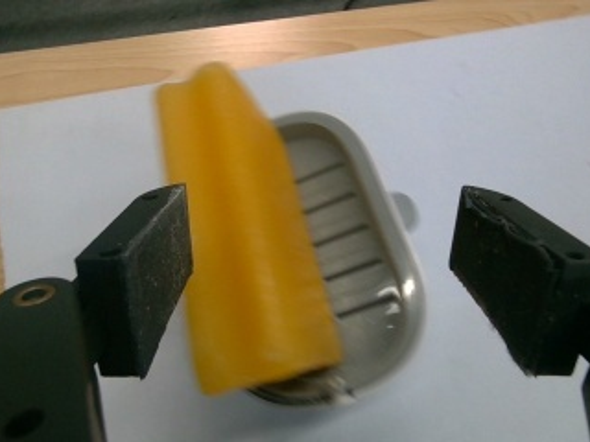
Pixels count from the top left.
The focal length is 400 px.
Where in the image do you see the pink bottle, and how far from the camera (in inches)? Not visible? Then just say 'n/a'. n/a
Between the point at (253,94) and the point at (35,41), how far is it? approx 43 inches
Judging from the image, how far is the point at (404,273) from the orange soap-like bar near (247,249)? Not visible? Then just say 'n/a'. Around 3 inches, point to point.
Find the white ribbed dish. Give the pixel, then the depth in inches. Not visible? Then just say 'n/a'. (358,267), 7 inches
What's the camera's distance to the point at (251,361)? Somewhere near 6 inches.
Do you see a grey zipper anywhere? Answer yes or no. No
